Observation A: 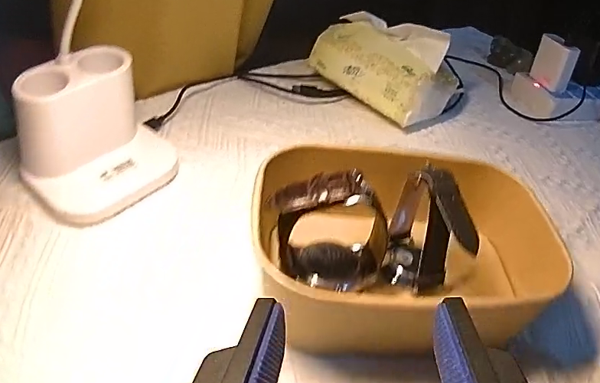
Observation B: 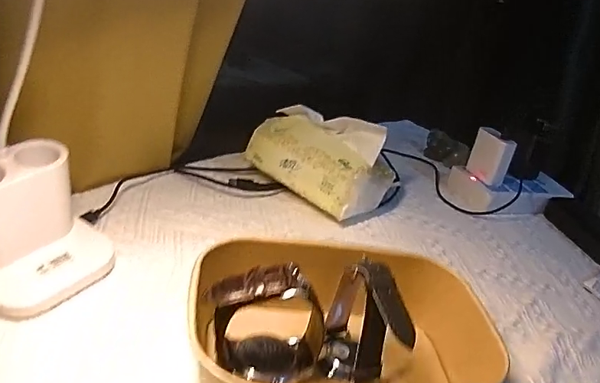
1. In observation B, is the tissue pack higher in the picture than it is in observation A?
no
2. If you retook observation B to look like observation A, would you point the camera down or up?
down
